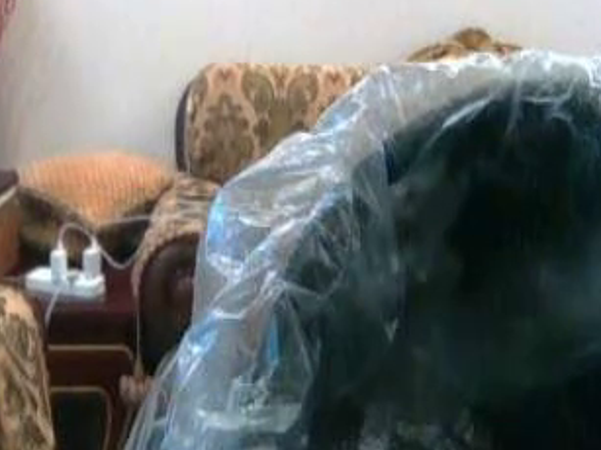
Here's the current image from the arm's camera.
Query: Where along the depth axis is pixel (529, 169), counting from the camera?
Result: approximately 20.2 cm
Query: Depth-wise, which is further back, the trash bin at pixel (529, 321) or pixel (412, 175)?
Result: the trash bin at pixel (529, 321)
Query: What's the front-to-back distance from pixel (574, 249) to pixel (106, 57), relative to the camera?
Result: approximately 210.7 cm
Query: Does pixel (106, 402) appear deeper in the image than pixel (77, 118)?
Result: no
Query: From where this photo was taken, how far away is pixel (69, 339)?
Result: approximately 160.1 cm
